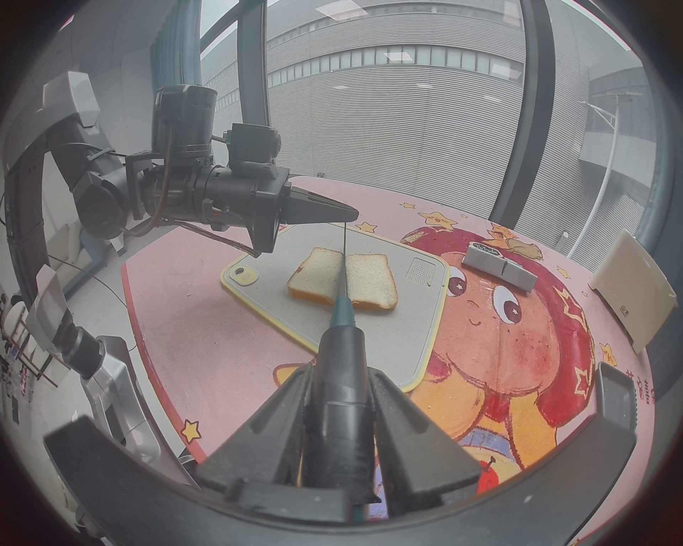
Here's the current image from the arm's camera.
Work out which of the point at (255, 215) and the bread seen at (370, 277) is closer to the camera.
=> point at (255, 215)
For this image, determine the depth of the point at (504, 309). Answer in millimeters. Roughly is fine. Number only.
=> 180
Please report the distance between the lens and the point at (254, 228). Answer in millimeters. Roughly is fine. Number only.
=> 130
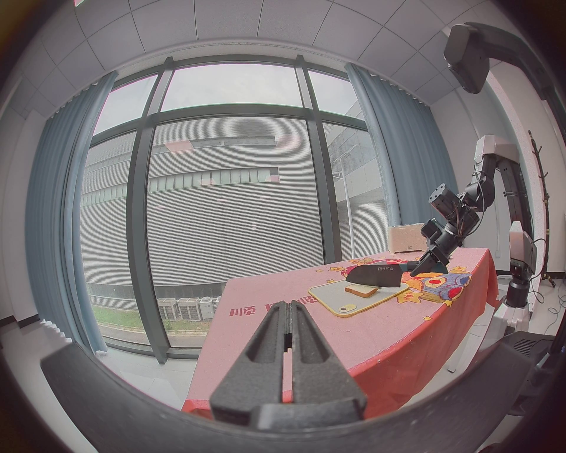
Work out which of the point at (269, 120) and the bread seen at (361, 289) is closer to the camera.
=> bread seen at (361, 289)
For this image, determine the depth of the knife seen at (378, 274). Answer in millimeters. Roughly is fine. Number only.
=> 372
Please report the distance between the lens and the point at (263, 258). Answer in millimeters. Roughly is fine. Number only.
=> 1141
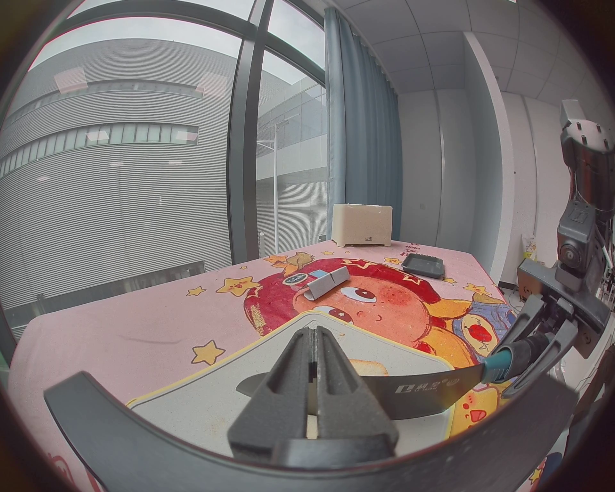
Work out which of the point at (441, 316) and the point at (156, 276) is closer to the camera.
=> point at (441, 316)
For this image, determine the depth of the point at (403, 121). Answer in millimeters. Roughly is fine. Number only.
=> 2085
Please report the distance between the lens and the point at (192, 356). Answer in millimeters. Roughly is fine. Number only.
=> 136
